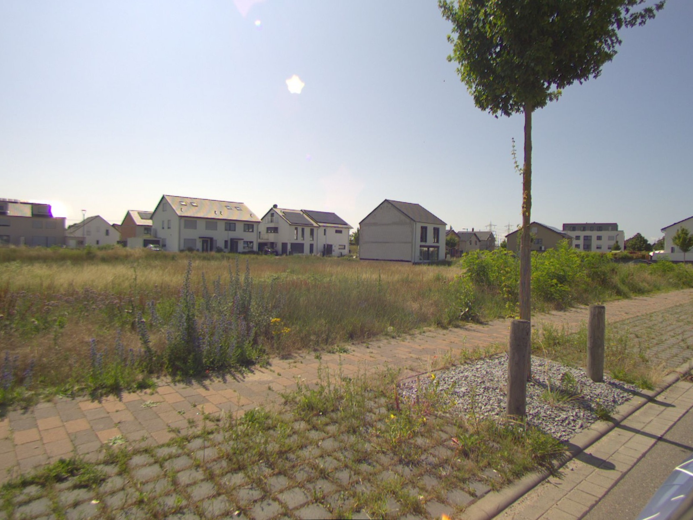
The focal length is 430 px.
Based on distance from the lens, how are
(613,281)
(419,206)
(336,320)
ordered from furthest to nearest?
(419,206) > (613,281) > (336,320)

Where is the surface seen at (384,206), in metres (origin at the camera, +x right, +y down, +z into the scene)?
(6.12, -8.30, 68.87)

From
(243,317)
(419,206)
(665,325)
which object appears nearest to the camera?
(243,317)

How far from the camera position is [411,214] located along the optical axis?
215 feet

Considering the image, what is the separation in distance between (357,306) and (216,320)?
104 inches

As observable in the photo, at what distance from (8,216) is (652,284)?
9720cm

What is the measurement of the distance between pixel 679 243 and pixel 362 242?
46736 mm

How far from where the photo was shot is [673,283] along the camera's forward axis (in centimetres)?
2013

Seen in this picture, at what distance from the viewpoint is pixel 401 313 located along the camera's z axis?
25.8ft

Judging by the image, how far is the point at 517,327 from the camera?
324 inches

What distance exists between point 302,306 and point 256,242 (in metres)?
69.2

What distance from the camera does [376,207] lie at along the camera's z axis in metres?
70.2

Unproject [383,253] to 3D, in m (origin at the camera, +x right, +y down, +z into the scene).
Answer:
(6.03, -0.98, 68.94)

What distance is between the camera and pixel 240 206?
76879 mm

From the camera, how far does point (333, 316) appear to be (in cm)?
699

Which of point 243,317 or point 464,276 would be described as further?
point 464,276

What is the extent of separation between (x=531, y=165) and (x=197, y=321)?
14.2 feet

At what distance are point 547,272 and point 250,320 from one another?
9406 millimetres

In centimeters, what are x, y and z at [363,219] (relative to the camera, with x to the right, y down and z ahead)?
(281, -659, 7259)

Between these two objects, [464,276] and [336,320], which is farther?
[464,276]

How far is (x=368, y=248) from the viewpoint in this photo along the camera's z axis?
7170cm

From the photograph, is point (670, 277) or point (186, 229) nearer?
point (670, 277)

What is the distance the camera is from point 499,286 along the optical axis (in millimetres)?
12024
